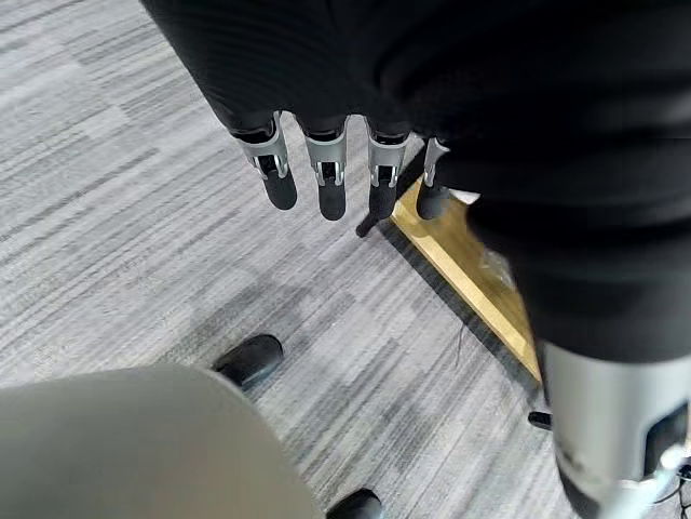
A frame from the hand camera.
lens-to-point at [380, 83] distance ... 6.5 cm
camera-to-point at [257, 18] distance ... 6.2 cm
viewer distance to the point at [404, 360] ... 60.2 cm
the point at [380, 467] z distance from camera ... 55.2 cm
